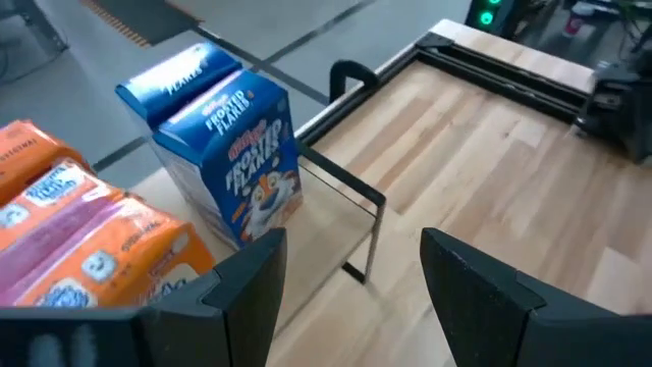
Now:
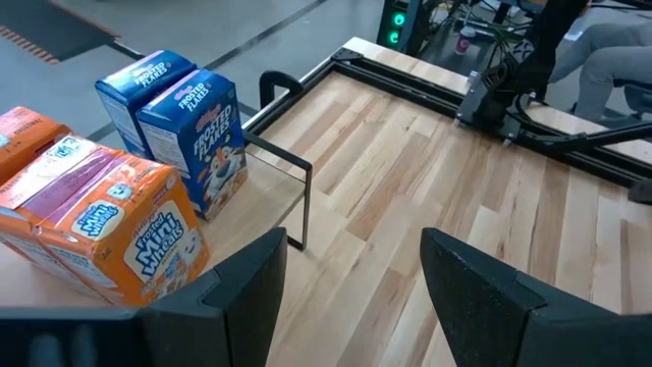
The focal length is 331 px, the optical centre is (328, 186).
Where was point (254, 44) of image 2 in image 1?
[330, 27]
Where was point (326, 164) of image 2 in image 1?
[401, 176]
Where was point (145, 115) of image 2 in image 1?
[163, 136]
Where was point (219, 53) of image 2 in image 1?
[294, 37]
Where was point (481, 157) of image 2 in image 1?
[609, 179]
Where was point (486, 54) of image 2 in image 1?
[605, 36]
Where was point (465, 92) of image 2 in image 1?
[588, 89]
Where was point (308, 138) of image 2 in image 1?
[380, 142]
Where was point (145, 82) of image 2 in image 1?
[171, 88]
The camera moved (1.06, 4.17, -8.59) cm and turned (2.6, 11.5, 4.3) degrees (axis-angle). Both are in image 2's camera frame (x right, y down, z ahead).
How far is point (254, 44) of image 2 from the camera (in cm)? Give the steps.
In image 1: (330, 27)
Lens distortion: small
Corrected for the turn = (330, 27) rotated by (-2.6, -11.5, -4.3) degrees = (252, 45)
Parallax in x = 252 - 254 = -2 px, too small to triangulate
Estimated depth ≈ 256.6 cm
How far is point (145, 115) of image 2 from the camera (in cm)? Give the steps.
In image 1: (163, 136)
Lens distortion: small
Corrected for the turn = (163, 136) rotated by (-2.6, -11.5, -4.3) degrees = (67, 162)
Parallax in x = 67 - 145 = -78 px
Pixels from centre = 67 - 328 = -261 px
Depth = (focal length · move right - pixels from centre · move ahead) / parallax = (331 · 1.06 - (-261) · (-8.59)) / (-78) = (350.86 - 2241.99) / (-78) = -1891.13 / (-78) = 24.2 cm
